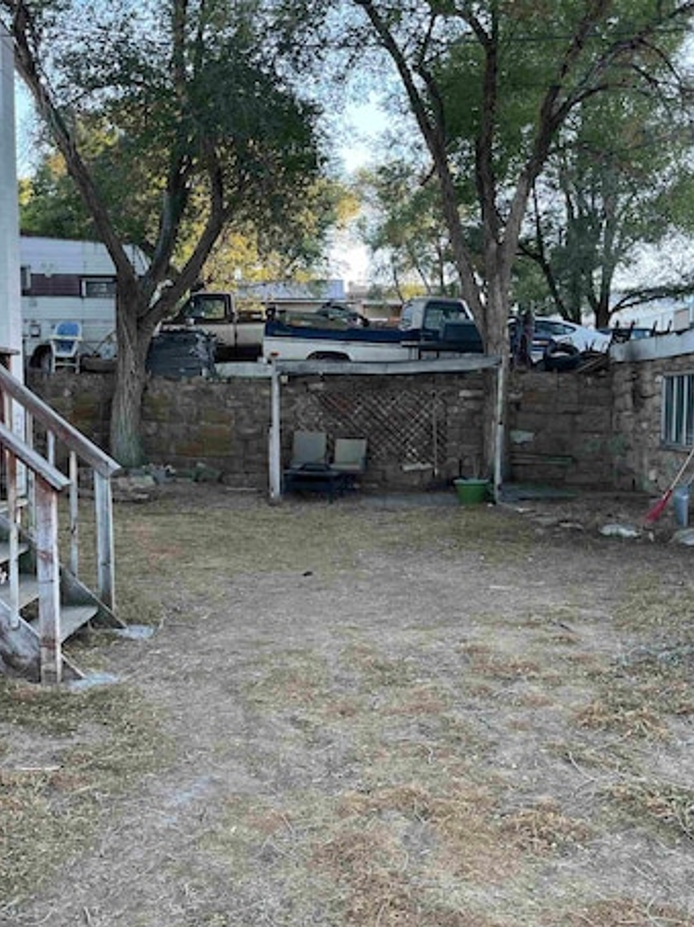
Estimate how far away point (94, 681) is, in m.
4.43
